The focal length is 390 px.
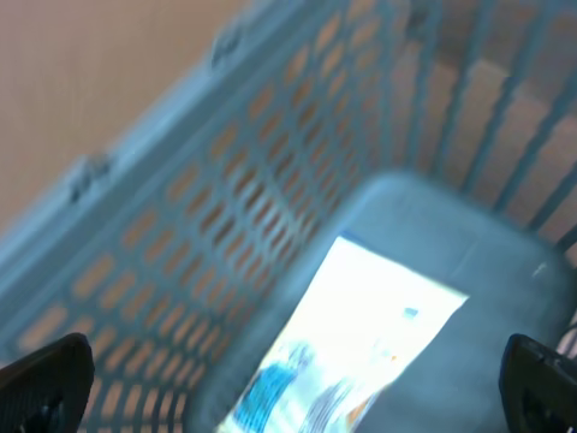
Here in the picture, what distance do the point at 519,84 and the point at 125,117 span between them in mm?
287

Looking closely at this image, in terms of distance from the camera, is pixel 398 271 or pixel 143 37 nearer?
pixel 143 37

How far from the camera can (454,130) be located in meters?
0.329

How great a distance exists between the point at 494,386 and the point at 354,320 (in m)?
0.299

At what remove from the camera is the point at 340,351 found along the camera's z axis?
0.362 meters

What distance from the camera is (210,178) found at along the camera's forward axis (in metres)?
0.247

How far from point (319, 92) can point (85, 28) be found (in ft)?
0.535

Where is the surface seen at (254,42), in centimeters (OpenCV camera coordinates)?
(-1.9, -9.9, 22.2)

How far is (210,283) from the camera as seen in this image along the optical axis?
0.998ft

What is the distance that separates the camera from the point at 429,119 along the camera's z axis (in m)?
0.337

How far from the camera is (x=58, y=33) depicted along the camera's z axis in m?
0.250

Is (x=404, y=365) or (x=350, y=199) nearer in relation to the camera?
(x=404, y=365)

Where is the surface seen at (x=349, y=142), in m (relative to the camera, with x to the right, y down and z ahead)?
(0.055, -0.067, 0.355)

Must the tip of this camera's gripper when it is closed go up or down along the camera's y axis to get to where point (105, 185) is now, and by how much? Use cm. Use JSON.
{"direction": "up", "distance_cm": 4.9}

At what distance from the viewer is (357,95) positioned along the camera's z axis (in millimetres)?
318

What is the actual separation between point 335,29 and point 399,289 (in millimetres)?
251

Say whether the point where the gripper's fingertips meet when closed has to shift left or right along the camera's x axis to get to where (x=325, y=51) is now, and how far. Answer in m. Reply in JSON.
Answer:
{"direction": "right", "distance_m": 0.025}

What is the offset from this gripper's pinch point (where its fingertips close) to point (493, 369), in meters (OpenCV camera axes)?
(0.048, 0.002, -0.005)

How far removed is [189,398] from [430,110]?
1.077 ft

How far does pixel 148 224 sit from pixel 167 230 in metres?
0.017

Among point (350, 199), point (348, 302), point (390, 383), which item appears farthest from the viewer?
point (350, 199)

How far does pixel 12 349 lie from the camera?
189mm

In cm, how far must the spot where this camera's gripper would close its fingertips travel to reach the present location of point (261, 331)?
30.1

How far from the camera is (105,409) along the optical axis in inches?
10.42

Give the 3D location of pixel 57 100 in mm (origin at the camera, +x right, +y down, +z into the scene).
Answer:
(-160, -80, 268)

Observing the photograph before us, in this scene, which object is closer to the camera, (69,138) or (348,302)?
(69,138)

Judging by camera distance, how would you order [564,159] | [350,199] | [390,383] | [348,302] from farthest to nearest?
[350,199]
[348,302]
[390,383]
[564,159]
